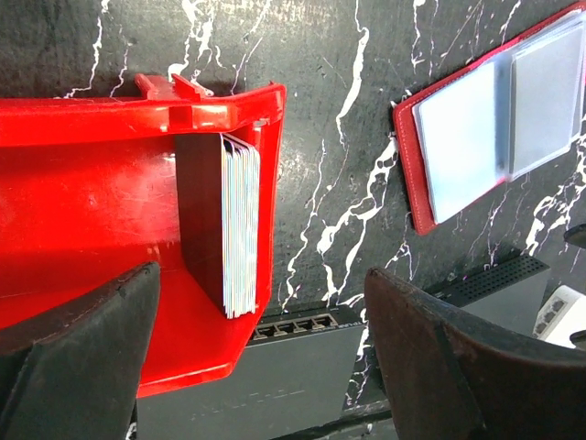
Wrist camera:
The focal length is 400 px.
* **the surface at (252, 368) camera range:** 259mm
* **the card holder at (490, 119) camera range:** 273mm
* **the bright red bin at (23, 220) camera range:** 182mm
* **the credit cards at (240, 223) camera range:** 172mm
